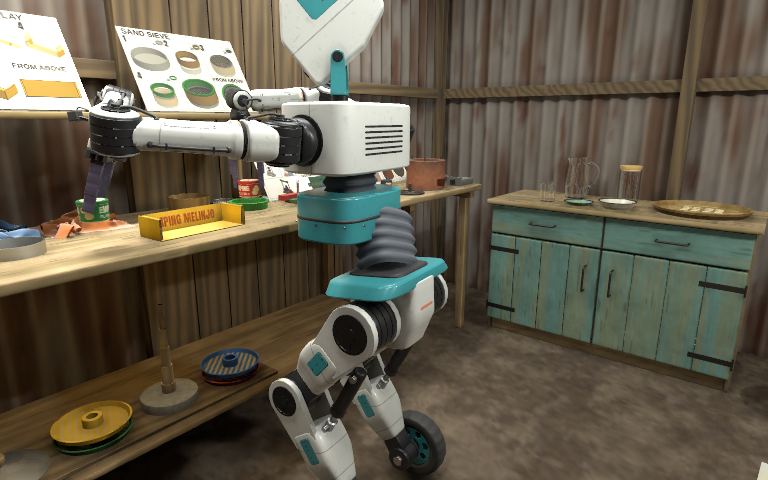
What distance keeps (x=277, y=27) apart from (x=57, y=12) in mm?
850

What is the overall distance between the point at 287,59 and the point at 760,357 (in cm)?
266.1

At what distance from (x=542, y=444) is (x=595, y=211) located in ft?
3.48

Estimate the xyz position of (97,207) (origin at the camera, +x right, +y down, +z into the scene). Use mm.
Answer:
(-686, -78, 1184)

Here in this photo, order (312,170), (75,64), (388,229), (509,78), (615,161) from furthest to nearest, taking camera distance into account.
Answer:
1. (509,78)
2. (615,161)
3. (75,64)
4. (388,229)
5. (312,170)

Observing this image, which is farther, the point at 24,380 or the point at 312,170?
the point at 24,380

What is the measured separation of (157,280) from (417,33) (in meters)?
2.08

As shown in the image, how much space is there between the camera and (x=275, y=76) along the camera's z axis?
2186mm

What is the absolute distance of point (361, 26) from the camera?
1182 millimetres

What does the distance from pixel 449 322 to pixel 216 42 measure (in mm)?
1842

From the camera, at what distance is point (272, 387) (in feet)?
4.41

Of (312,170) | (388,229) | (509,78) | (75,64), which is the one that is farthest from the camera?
(509,78)

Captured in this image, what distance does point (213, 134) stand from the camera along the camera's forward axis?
3.175ft

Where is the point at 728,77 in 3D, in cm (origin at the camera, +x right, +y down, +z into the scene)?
(157.3, -74.2, 225.7)

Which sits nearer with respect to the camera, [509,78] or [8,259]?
[8,259]

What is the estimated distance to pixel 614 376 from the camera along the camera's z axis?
7.299 ft

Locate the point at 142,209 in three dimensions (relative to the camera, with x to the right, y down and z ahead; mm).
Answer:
(-869, -110, 1779)

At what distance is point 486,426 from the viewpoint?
6.108 feet

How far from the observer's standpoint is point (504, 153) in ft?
10.03

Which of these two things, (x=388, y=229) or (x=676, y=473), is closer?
(x=388, y=229)

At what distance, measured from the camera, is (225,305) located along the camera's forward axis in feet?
7.09

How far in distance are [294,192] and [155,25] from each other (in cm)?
77.8

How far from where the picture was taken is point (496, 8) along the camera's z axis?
2913 mm
